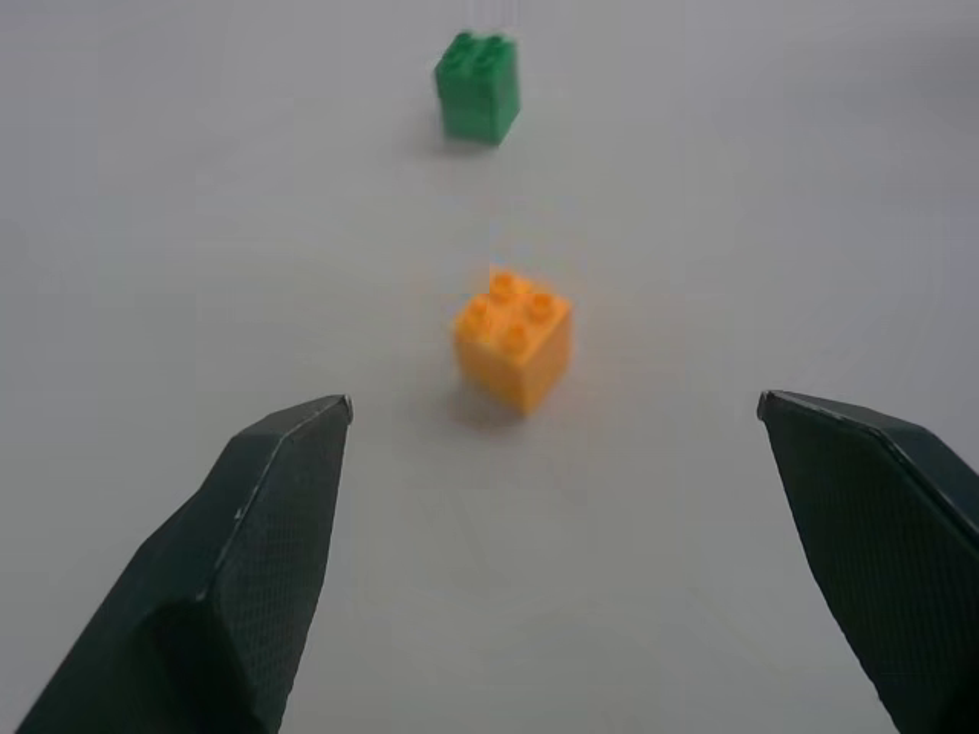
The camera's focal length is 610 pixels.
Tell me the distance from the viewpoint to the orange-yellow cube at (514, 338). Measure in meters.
Somewhere near 0.188m.
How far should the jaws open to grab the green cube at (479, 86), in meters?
The green cube at (479, 86): about 0.040m.
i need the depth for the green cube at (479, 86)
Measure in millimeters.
Roughly 267mm from the viewpoint.
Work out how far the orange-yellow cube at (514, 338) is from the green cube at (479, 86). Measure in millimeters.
They're about 141mm apart.
